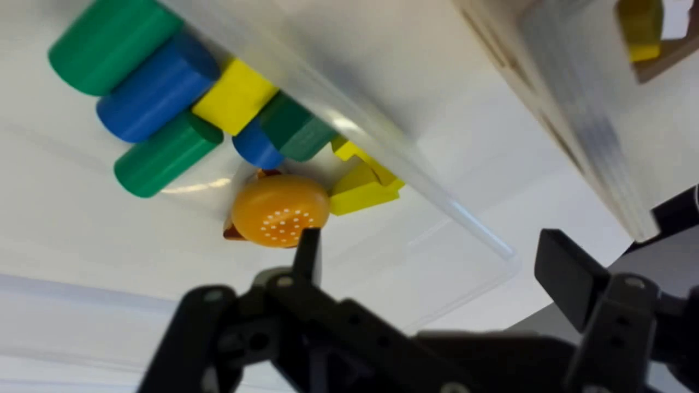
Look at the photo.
What is the depth value of point (283, 302)?
1: 4.2 inches 2: 7.0 inches
1

Range to point (505, 277)?
1: 8.1 inches 2: 19.0 inches 3: 12.4 inches
2

please estimate depth for the orange toy at (281, 210)
1: 10.2 inches 2: 37.0 inches 3: 15.7 inches 4: 24.1 inches
1

Point (287, 130) and point (505, 277): distance?
1: 32.4 inches 2: 9.5 inches 3: 21.5 inches 4: 14.3 inches
4

Find the distance between the orange toy at (281, 210) and point (361, 49).
1: 4.4 inches 2: 8.8 inches
1

Find the distance between point (361, 49) and the camera.
1: 4.4 inches 2: 9.3 inches
2

